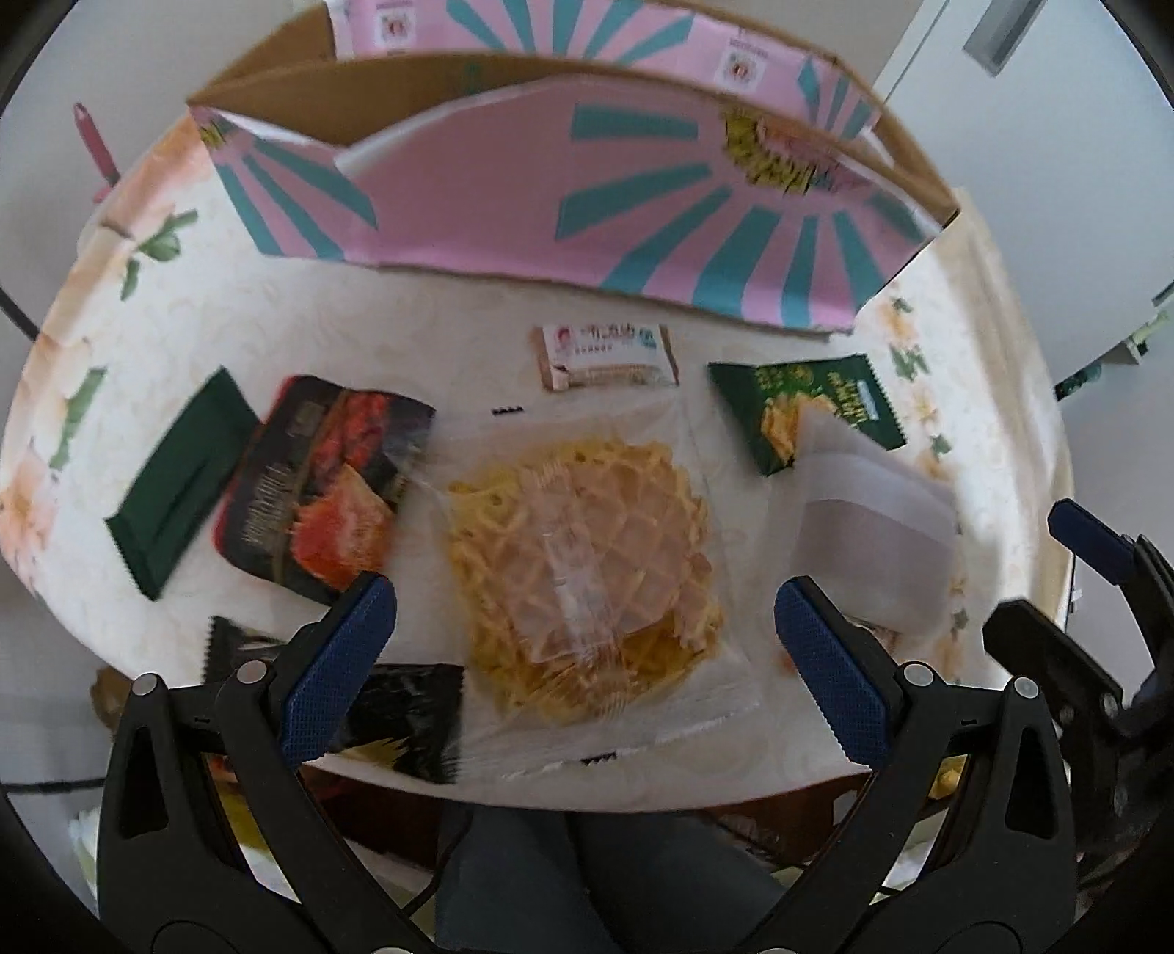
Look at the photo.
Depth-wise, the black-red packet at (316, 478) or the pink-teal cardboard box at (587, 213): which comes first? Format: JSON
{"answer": "black-red packet"}
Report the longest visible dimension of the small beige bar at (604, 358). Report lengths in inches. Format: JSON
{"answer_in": 2}
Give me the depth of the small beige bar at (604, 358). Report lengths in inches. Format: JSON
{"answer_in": 7}
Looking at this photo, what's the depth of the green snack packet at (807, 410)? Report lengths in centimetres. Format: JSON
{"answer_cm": 18}
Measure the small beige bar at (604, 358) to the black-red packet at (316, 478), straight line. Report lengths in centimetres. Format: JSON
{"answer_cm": 11}
